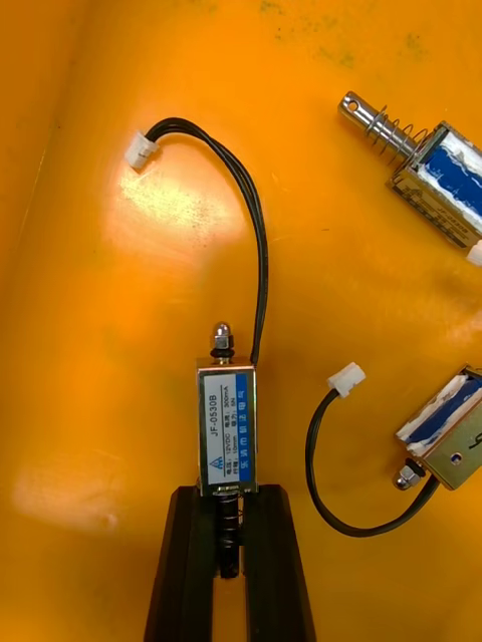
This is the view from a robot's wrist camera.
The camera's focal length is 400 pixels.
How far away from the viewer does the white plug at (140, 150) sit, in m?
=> 0.10 meters.
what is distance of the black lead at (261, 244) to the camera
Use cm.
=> 11 centimeters or so.
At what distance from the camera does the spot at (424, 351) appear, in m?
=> The depth is 0.11 meters.
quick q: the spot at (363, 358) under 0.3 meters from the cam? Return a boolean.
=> true
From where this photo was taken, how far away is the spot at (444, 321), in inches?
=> I'd say 4 inches.
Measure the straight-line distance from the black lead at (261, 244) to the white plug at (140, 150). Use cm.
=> ~4 centimeters
